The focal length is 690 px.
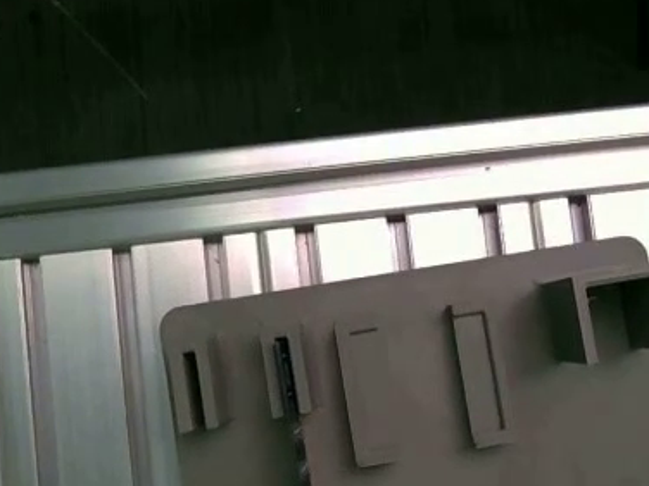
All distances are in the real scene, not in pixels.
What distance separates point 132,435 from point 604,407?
19.9 cm

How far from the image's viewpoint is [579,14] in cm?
110.0

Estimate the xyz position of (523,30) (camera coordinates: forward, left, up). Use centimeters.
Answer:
(110.1, -32.1, 34.2)

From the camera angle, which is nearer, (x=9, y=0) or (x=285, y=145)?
(x=285, y=145)

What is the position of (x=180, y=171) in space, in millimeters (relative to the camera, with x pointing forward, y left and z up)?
(300, 62, 30)

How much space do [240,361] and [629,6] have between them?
1063mm

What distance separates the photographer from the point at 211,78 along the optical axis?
1.116 metres

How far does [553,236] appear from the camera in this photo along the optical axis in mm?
290

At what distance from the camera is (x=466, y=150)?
29.5 cm

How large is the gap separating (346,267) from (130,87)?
3.038 feet

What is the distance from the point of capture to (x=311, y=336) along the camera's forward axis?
0.282m

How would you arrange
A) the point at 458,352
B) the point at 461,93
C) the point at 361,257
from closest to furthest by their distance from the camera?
the point at 458,352, the point at 361,257, the point at 461,93

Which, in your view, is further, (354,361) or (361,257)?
(361,257)

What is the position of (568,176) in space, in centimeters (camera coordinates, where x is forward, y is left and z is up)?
(29.4, -10.6, 2.9)

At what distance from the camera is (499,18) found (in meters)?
1.106

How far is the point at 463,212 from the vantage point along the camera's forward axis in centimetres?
29.3

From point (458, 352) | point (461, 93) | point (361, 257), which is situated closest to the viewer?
point (458, 352)

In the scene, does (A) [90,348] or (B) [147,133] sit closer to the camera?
(A) [90,348]

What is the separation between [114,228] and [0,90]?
971 mm

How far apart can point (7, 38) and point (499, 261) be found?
3.598 ft

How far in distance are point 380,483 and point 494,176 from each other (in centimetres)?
13.9

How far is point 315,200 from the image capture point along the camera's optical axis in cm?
29.7

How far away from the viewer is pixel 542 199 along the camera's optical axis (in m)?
0.293
